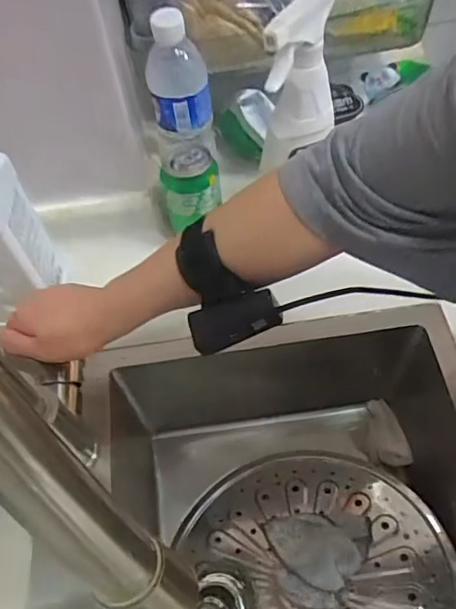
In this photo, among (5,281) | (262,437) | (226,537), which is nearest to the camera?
(5,281)

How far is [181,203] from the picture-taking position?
0.577 metres

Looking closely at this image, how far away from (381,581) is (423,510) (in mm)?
105

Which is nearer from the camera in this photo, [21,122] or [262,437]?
[21,122]

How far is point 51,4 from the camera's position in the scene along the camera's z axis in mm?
496

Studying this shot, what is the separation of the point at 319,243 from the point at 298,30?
0.176m

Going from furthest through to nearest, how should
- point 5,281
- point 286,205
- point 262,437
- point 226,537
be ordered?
point 262,437 → point 226,537 → point 5,281 → point 286,205

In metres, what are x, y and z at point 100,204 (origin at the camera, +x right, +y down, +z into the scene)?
(-0.155, -0.120, 0.641)

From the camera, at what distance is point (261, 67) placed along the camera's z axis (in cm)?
64.4

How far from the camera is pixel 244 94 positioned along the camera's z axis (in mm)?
637

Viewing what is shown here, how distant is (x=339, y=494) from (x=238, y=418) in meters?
0.171

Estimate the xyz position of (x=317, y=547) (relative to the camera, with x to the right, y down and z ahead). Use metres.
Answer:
(0.100, 0.273, 0.563)

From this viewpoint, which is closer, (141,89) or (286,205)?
(286,205)

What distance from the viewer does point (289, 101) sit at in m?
0.495

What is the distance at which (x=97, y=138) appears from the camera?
64.4cm

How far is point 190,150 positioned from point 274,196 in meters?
0.238

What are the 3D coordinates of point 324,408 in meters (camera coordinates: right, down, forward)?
(0.136, 0.147, 0.716)

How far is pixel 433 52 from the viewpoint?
2.436 ft

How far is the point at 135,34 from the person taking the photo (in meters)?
0.592

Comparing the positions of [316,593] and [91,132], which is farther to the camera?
[91,132]

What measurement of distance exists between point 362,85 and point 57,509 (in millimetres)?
734

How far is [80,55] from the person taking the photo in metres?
0.563

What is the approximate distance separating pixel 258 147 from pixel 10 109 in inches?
11.68
